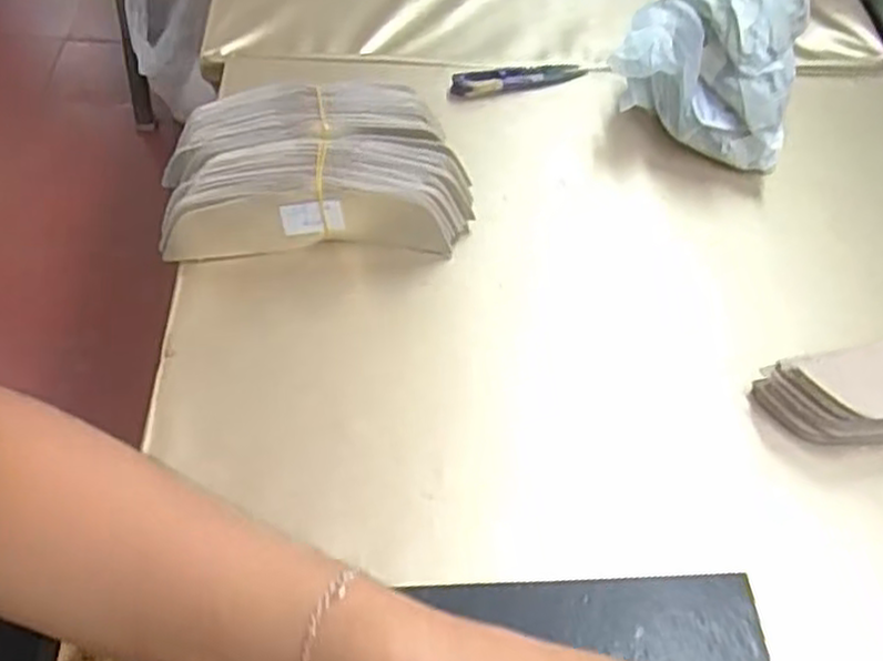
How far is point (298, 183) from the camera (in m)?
0.471
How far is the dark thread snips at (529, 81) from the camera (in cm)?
59.6
